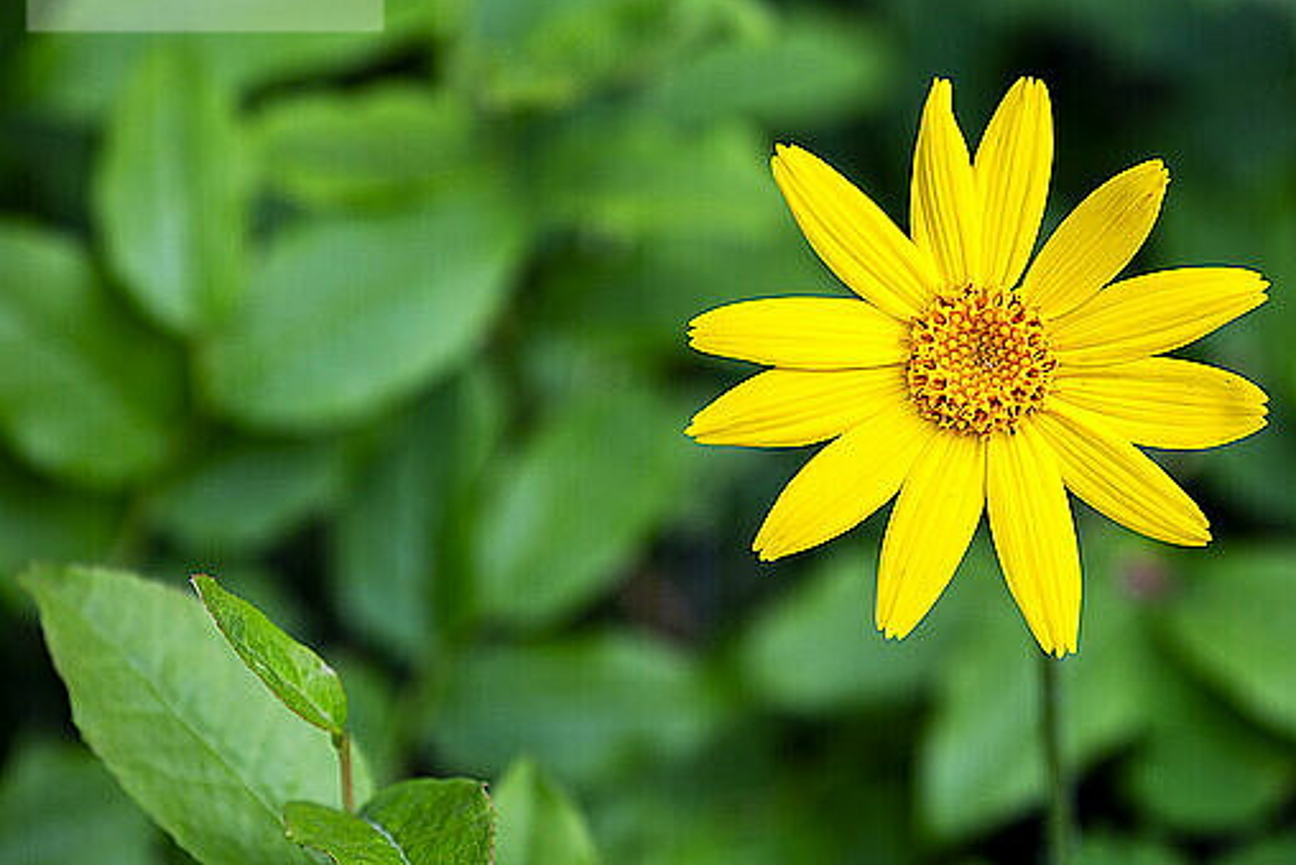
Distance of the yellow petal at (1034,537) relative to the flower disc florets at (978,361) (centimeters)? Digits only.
2.0
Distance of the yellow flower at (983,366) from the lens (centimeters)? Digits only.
25.0
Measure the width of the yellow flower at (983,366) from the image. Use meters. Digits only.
0.059
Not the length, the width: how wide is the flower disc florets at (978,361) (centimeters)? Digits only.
1.5
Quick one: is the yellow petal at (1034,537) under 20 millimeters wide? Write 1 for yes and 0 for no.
1
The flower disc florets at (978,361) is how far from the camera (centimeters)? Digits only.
25.2
